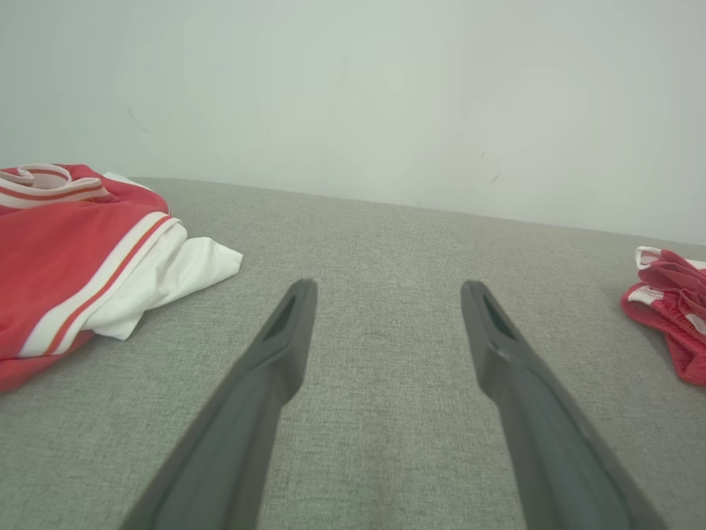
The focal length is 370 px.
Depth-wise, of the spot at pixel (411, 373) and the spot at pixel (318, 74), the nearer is the spot at pixel (411, 373).
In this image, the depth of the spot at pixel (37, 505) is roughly 149 mm.
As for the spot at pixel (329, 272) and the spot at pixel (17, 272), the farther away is the spot at pixel (329, 272).
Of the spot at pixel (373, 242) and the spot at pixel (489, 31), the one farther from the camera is the spot at pixel (489, 31).
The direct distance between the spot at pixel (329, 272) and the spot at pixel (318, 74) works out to 382 mm.
